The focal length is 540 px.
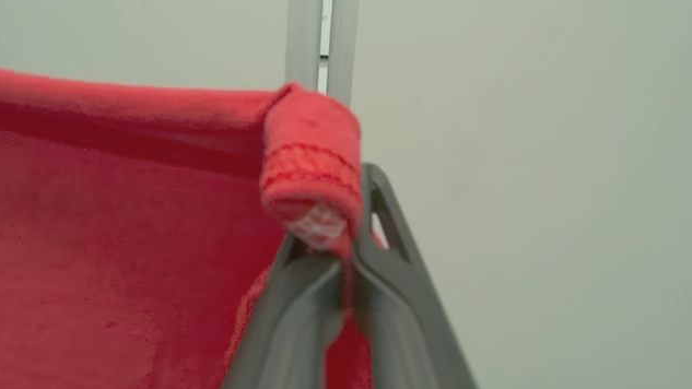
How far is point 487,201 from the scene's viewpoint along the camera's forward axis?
0.516 meters

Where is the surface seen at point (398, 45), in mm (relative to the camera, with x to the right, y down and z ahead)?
(50, -140, 498)

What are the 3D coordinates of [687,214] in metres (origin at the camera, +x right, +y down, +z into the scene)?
(0.299, 0.017, 0.483)

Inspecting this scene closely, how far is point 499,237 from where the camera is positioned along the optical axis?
1.713ft

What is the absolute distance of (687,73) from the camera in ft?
1.494

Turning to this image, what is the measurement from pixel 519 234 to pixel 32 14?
0.567 metres

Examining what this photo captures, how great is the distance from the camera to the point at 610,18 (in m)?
0.458

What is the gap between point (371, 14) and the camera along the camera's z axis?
49.9 centimetres

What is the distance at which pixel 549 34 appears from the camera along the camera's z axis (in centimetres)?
46.9

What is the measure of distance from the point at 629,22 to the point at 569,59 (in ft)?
0.188

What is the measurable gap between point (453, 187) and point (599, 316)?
0.179 m

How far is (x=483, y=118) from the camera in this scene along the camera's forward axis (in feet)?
1.631

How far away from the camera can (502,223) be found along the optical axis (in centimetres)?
51.9

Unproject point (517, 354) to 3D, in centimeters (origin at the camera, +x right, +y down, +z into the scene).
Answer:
(16.6, 15.4, 54.4)

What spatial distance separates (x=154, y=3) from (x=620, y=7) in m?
0.446

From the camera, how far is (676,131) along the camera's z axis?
46.8cm
